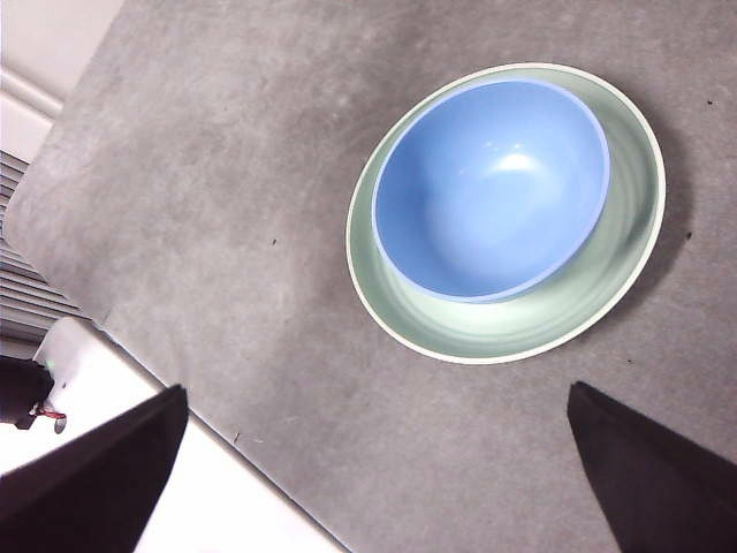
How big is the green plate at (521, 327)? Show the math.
Physical size: about 19.6 cm
Edge pixels: (388, 331), (623, 96)
Size in the image = sqrt((623 - 388)^2 + (331 - 96)^2) = 332 px
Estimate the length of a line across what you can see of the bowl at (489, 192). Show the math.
Physical size: about 13.5 cm
Edge pixels: (408, 279), (575, 96)
Size in the image = sqrt((575 - 408)^2 + (279 - 96)^2) = 248 px
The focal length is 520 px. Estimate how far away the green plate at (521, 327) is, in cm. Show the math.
Distance from the camera = focal length * physical size / size in the image = 520 * 19.6 / 332 = 30.7 cm
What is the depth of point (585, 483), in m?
0.272
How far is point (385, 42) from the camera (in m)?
0.445
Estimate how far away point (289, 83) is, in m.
0.492
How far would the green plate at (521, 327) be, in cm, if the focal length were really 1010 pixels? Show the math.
Distance from the camera = focal length * physical size / size in the image = 1010 * 19.6 / 332 = 59.6 cm
